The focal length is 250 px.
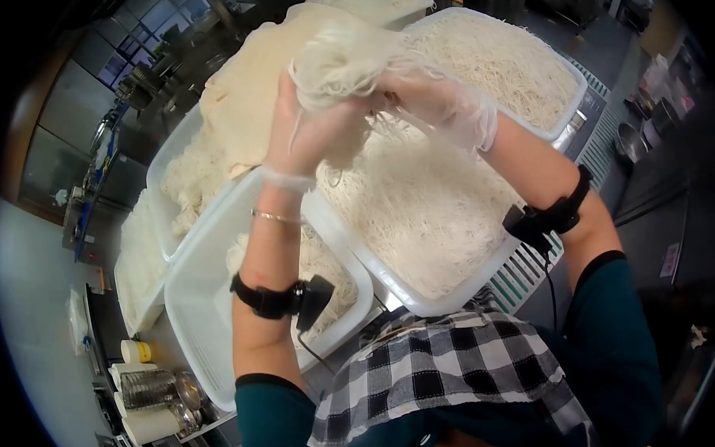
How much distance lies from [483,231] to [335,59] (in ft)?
1.183

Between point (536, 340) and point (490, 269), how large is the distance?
22.3cm

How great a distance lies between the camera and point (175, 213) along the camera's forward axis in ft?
2.309

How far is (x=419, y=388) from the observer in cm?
16.4

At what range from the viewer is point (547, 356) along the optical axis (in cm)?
14.7

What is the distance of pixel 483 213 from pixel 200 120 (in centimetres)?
97.3

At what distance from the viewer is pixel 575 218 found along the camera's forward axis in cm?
18.1

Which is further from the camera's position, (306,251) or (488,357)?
(306,251)

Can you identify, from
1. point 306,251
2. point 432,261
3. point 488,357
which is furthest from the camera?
point 306,251

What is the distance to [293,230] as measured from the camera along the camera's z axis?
0.801ft

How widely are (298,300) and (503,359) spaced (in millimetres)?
221

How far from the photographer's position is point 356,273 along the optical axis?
1.439 ft

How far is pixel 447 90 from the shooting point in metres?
0.177

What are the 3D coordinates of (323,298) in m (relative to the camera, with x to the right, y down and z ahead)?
(-0.038, 0.082, 0.264)

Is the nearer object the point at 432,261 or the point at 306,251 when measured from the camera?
the point at 432,261

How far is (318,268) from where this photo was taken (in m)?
0.574

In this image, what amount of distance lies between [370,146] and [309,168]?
11.64 inches

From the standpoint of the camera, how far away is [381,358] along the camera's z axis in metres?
0.229

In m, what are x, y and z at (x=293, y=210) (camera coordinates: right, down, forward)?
(-0.060, -0.012, 0.231)

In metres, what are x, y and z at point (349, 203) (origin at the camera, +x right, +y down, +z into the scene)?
(-0.015, -0.039, 0.494)

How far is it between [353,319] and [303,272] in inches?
8.01

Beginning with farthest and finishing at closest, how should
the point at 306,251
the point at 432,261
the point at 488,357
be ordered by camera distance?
the point at 306,251
the point at 432,261
the point at 488,357
